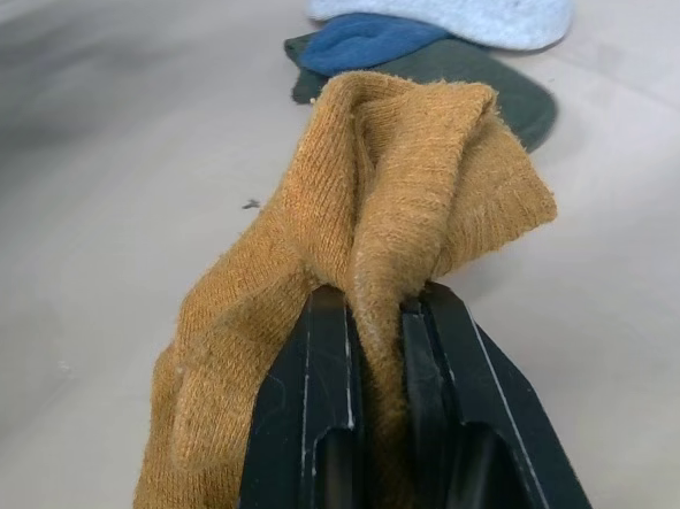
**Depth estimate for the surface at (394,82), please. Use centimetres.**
I'd estimate 10.7 cm.

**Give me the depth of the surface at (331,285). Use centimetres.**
Looks like 8.9 cm.

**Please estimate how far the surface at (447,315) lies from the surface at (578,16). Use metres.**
Looks like 0.296 m.

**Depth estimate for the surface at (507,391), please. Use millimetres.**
Roughly 62 mm.

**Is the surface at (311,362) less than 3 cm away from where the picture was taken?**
nope

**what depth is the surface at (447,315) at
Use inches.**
Depth: 2.9 in.

